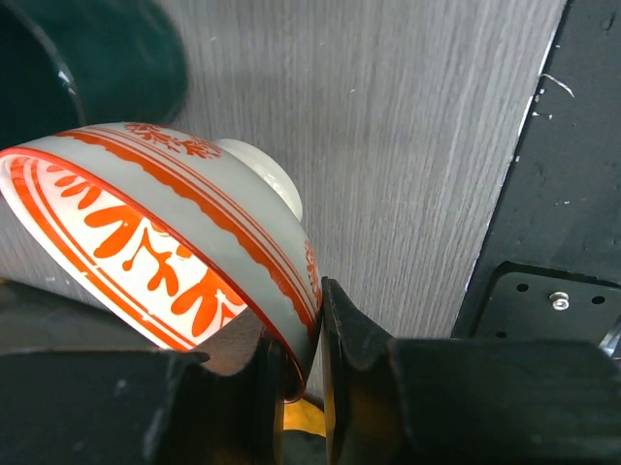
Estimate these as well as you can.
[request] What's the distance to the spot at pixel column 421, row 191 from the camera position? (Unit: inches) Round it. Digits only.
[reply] 8
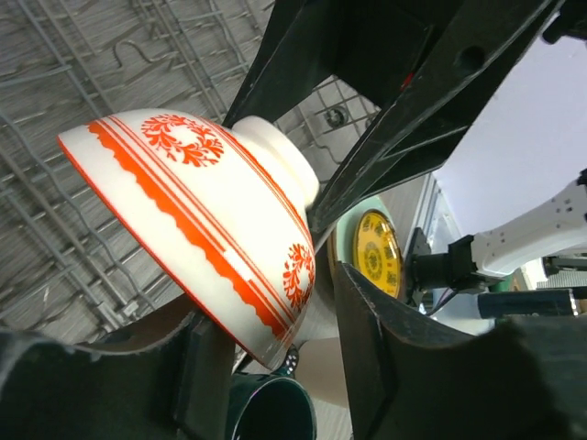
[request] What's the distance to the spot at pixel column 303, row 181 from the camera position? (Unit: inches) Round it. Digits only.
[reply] 5
